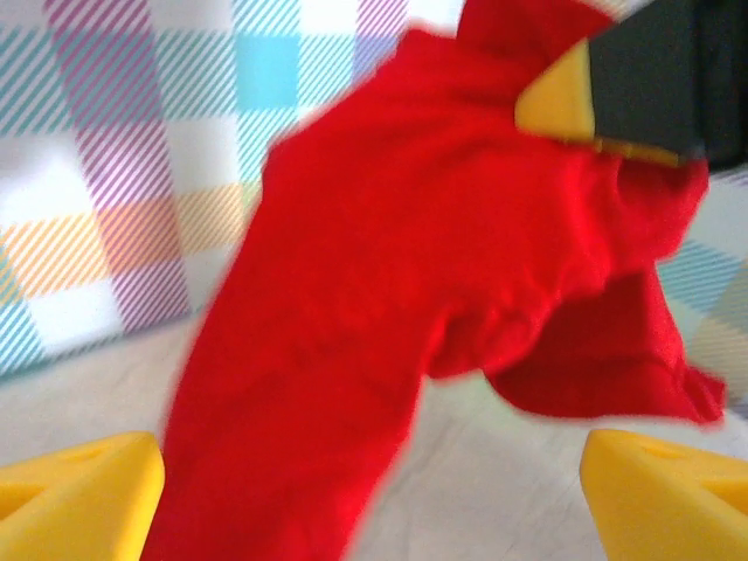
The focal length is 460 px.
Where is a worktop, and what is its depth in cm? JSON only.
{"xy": [491, 468], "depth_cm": 47.7}
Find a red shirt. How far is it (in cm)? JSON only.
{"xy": [397, 292], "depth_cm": 16.4}
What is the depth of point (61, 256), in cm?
49.7
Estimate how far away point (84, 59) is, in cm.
42.5
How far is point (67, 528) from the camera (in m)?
0.066
